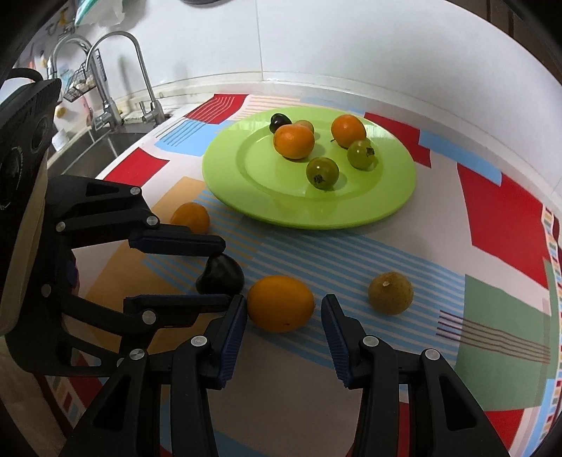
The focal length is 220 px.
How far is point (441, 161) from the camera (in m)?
0.222
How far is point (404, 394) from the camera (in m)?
0.093
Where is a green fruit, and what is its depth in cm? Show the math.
Location: (322, 172)
Opposite edges: (310, 160), (334, 184)
Size in the image = √((334 − 310)² + (184 − 160)²) = 34 px
Actual size ≈ 2.8 cm
Depth = focal length × actual size / size in the image = 220 × 2.8 / 34 = 18.1 cm
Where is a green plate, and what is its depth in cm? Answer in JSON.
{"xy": [270, 187], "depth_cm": 18.6}
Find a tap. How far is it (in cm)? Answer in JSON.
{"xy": [155, 115], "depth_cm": 34.0}
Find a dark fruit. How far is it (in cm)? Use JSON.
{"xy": [280, 119], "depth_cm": 22.6}
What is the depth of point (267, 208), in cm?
15.7
